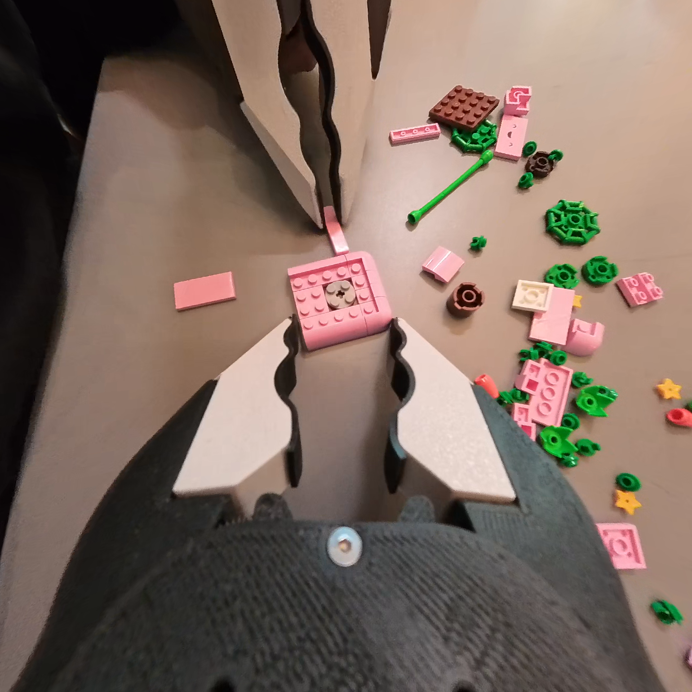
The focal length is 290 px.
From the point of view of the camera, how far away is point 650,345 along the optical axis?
151 mm

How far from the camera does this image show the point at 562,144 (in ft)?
0.61

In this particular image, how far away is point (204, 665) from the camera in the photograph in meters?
0.04

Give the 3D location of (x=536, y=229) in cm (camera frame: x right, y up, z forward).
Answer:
(11.2, 6.8, 17.1)

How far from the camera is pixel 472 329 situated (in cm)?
15.5

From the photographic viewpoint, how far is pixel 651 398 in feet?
0.47

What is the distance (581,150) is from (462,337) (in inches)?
6.00

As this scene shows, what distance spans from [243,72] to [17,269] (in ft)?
0.50

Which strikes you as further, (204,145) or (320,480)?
(204,145)

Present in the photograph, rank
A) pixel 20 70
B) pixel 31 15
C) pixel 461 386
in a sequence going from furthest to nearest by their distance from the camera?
pixel 31 15
pixel 20 70
pixel 461 386

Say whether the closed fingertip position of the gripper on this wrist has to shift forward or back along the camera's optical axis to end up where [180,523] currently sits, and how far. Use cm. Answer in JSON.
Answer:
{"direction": "back", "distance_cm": 9.6}

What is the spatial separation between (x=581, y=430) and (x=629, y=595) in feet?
0.22

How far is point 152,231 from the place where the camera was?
6.82 inches

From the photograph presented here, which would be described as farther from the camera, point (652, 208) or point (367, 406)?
point (652, 208)

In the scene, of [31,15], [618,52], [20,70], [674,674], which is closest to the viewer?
[674,674]

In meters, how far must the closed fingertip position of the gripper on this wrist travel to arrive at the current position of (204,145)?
0.15

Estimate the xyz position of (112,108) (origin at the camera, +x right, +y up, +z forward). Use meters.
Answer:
(-0.160, 0.163, 0.199)

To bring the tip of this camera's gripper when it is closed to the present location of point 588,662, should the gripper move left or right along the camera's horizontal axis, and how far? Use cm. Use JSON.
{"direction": "right", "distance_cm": 3.2}

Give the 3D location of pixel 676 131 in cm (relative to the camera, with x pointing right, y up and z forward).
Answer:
(21.4, 13.9, 18.8)

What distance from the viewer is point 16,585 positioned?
0.414 feet

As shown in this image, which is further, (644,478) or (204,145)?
(204,145)

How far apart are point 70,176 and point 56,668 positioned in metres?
0.25

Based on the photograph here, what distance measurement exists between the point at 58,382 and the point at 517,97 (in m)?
0.32

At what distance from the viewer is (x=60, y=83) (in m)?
0.21

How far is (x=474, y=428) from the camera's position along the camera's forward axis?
0.08 meters

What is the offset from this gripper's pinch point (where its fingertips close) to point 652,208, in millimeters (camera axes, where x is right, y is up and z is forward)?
(182, 67, 20)

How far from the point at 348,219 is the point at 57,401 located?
0.18 m
